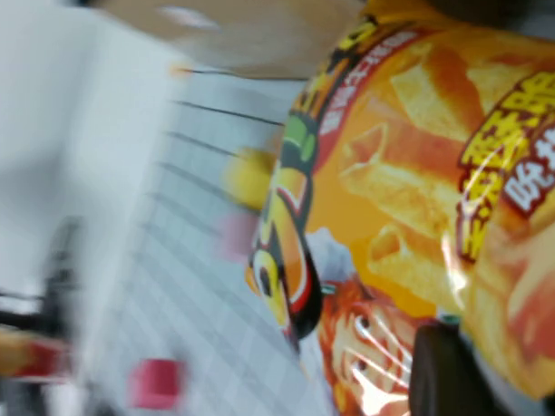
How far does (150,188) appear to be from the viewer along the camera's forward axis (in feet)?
2.213

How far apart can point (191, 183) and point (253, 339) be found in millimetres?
215

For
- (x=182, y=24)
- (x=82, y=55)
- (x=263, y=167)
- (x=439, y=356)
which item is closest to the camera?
(x=439, y=356)

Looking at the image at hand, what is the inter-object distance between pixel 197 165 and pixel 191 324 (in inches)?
6.60

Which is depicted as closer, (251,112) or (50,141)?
(251,112)

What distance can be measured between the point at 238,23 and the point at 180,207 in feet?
1.041

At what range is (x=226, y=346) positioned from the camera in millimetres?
450

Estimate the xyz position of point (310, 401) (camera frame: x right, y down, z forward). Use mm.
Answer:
(21, 125, 352)

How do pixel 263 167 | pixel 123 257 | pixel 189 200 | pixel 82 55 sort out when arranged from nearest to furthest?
pixel 263 167
pixel 189 200
pixel 123 257
pixel 82 55

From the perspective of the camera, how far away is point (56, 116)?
116.5 cm

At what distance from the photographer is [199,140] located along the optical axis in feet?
1.910

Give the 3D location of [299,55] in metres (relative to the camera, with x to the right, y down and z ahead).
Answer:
(0.013, -0.093, 0.338)

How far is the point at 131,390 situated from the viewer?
0.575 metres

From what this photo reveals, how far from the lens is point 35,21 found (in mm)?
1058

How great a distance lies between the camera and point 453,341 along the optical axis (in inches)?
4.13

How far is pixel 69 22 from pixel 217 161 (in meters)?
0.712

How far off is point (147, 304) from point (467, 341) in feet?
1.744

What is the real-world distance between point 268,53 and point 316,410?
0.225 meters

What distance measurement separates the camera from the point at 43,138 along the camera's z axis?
117.6 cm

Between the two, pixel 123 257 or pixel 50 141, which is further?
pixel 50 141

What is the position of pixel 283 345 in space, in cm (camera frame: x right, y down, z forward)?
(0.4, 9.8, 39.0)

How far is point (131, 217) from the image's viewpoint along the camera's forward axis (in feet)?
2.317

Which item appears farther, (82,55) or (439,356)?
(82,55)
